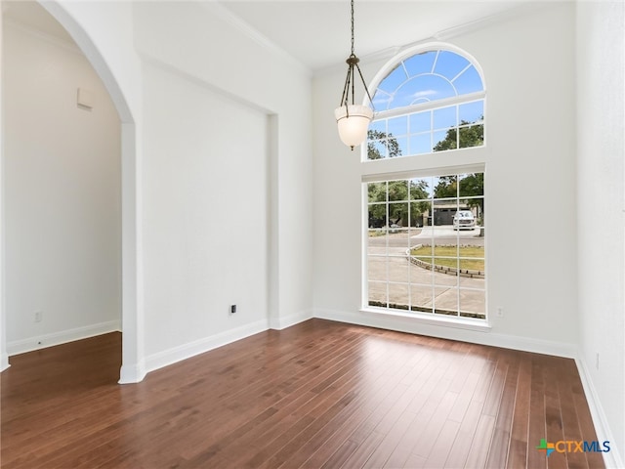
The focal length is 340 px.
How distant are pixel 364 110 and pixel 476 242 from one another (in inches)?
91.7

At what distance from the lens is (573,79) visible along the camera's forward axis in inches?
140

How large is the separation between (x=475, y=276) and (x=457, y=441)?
8.07ft

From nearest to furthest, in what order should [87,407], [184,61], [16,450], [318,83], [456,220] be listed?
[16,450]
[87,407]
[184,61]
[456,220]
[318,83]

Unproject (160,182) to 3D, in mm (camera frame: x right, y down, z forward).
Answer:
(-1512, -520, 3393)

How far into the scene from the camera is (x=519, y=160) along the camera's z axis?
386cm

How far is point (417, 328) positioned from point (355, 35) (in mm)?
3852

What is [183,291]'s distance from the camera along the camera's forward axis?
362 centimetres

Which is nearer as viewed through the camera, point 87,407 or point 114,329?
point 87,407

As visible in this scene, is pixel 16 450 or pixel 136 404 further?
pixel 136 404

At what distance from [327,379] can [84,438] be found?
6.05ft

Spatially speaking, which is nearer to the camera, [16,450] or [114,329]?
[16,450]

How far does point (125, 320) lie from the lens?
307 centimetres

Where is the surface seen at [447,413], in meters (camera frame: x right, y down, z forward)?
(1.00, 1.32, 2.51)

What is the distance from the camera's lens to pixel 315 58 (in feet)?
16.1

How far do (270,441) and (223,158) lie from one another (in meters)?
3.04

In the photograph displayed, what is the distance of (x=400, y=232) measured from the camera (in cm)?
477

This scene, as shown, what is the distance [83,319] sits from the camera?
432cm

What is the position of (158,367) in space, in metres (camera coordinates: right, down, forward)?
(-1.51, 1.31, 3.34)

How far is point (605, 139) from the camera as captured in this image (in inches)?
82.8

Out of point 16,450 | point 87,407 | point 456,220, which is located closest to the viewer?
point 16,450

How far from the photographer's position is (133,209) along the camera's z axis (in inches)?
121

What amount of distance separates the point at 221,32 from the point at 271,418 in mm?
3942
